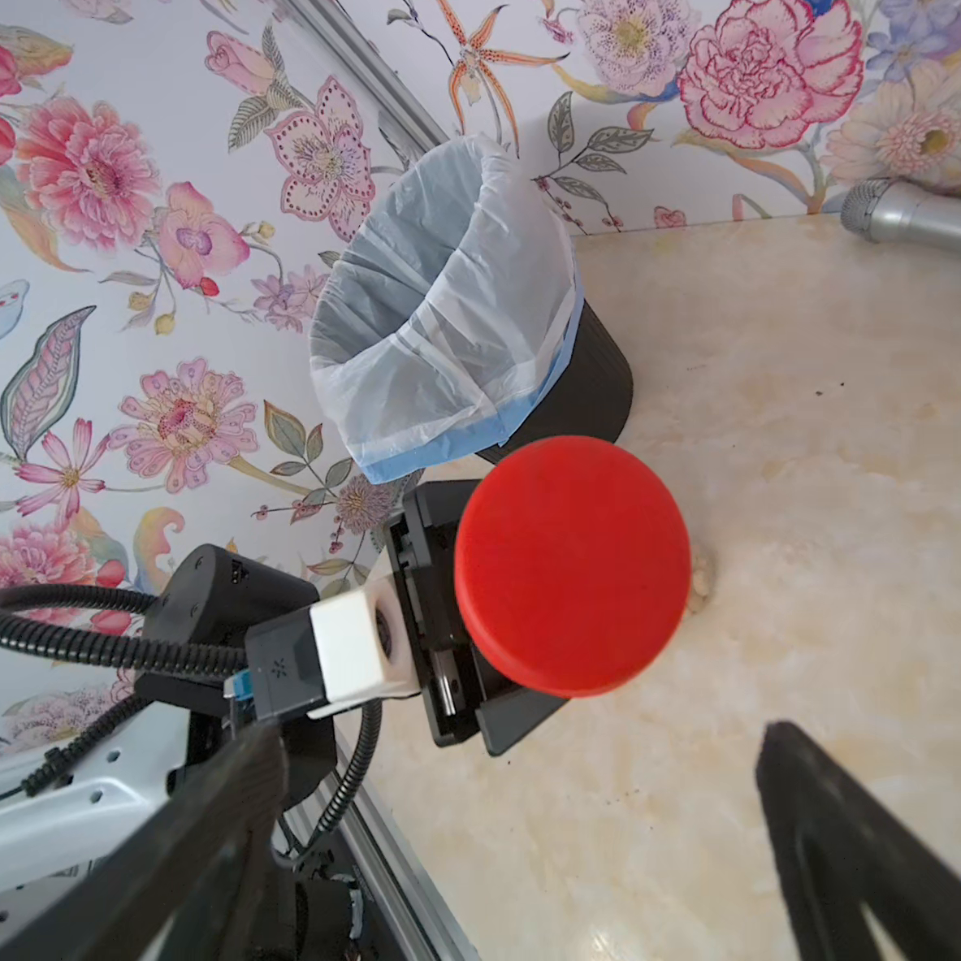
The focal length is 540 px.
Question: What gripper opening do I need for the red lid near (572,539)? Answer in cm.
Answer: 6.5

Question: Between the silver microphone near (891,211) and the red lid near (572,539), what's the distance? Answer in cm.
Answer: 46.9

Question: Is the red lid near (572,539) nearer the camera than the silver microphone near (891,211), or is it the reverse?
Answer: red lid

